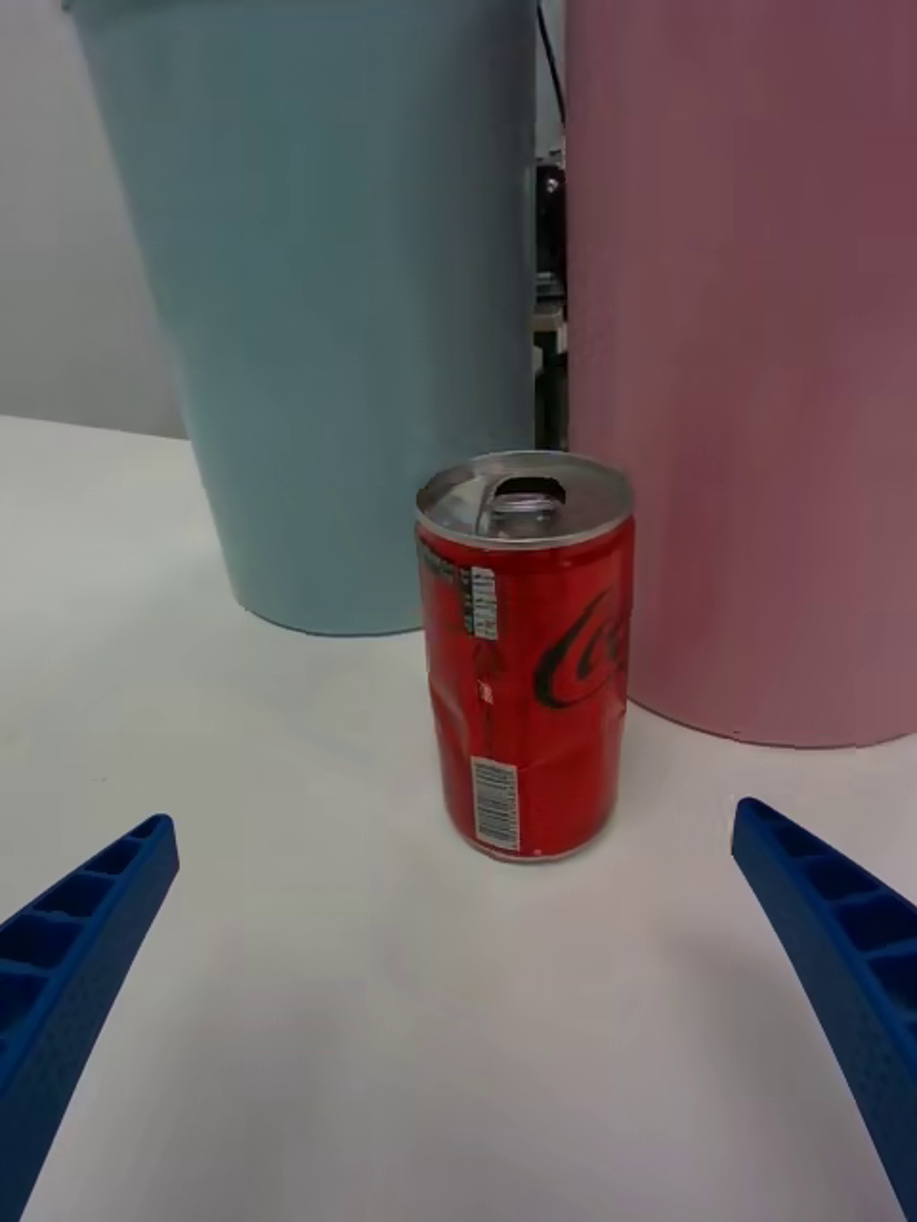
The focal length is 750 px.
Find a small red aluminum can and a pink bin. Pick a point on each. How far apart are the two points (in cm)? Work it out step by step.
Small red aluminum can: pixel (526, 653), depth ≈ 17.0 cm
Pink bin: pixel (755, 346), depth ≈ 18.2 cm
Offset across the image ≈ 9.4 cm
Depth offset = 18.2 - 17.0 = 1.2 cm
Total distance = √(offset across the image² + depth offset²) = √(9.4² + 1.2²) = 9.5 cm
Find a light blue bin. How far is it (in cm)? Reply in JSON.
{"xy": [325, 289], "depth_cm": 23.9}
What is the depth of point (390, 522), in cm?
28.7
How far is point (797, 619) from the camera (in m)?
0.22
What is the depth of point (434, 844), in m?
0.22
